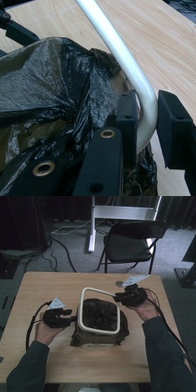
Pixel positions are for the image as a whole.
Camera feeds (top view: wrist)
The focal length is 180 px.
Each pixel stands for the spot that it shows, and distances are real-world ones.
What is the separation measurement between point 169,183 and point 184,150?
207 millimetres

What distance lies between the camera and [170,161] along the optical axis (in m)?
0.076

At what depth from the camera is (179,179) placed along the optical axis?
0.797 ft

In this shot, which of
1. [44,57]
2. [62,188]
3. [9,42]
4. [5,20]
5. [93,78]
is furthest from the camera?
[9,42]

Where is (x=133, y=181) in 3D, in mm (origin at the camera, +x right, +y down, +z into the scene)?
(31, 73, 155)

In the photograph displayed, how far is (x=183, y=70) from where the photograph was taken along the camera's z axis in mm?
341

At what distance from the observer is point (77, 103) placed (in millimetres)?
193

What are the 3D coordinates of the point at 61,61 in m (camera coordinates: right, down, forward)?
(-0.037, -0.039, 0.201)

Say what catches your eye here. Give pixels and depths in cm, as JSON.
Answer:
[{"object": "bag", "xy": [28, 93], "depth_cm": 19.6}, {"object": "white tube", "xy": [119, 52], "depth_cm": 9.8}]

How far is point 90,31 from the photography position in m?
0.425

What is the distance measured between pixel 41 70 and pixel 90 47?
0.707 ft

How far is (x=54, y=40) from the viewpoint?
0.671 ft

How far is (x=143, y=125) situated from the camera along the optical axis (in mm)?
95

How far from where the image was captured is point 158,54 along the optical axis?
0.369 metres

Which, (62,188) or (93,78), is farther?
(93,78)

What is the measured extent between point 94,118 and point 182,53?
29.3 cm

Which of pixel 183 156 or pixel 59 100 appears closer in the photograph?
pixel 183 156

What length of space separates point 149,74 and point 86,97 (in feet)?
0.685
